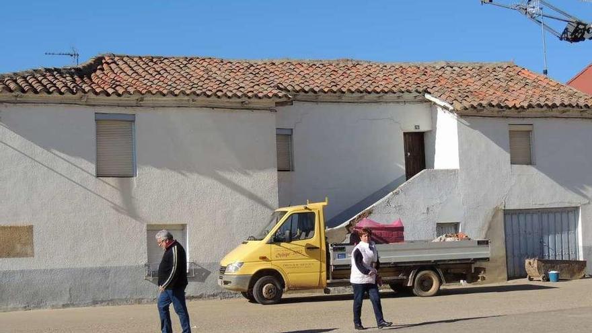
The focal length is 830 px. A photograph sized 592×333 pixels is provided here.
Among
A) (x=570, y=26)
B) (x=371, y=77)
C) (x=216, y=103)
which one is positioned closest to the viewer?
(x=216, y=103)

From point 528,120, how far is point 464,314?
31.3 ft

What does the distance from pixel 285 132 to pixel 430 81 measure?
4900 mm

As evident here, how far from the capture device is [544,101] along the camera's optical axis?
22.8 meters

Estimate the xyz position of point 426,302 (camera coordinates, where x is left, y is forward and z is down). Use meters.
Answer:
(-2.69, 17.23, 2.81)

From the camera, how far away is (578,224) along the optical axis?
23.4 m

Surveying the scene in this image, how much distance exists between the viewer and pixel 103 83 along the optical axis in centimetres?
1983

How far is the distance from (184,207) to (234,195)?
4.10ft

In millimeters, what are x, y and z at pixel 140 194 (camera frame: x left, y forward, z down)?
(3620, 19359, 657)

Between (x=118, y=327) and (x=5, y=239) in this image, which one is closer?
(x=118, y=327)

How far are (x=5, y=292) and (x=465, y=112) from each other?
40.0 feet

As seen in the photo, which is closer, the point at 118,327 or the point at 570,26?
the point at 118,327

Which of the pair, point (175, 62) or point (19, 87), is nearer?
point (19, 87)

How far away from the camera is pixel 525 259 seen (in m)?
22.7

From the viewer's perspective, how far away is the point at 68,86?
1909 cm

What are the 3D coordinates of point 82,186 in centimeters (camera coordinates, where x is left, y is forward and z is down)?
(485, 1892, 46)

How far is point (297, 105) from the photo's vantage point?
22.2 m

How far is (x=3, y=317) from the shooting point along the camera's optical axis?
55.1 feet

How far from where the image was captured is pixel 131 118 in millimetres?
19453

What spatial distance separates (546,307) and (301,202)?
800cm

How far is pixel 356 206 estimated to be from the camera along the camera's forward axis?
22.7 metres

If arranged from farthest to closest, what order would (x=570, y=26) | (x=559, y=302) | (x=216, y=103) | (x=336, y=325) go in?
(x=570, y=26)
(x=216, y=103)
(x=559, y=302)
(x=336, y=325)

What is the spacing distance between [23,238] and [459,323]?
10037 mm
